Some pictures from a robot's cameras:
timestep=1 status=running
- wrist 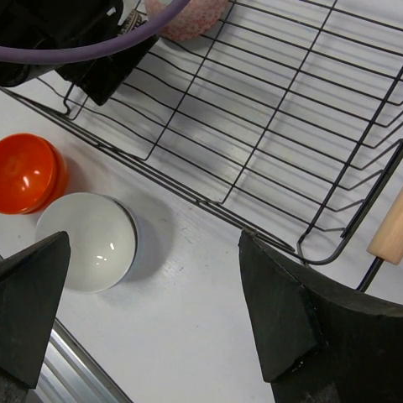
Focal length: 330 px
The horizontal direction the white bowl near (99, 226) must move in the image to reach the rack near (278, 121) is right.
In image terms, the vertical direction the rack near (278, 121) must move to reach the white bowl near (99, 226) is down.
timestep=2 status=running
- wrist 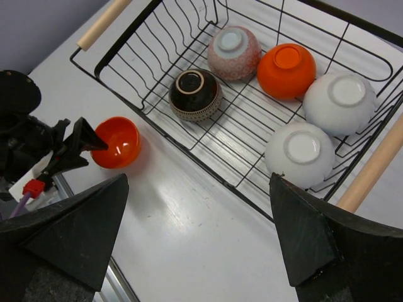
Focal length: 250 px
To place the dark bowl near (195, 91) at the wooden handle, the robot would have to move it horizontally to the right in the image.
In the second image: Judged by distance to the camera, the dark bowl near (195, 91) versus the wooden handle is farther.
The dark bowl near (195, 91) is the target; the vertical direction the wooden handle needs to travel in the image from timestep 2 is up.
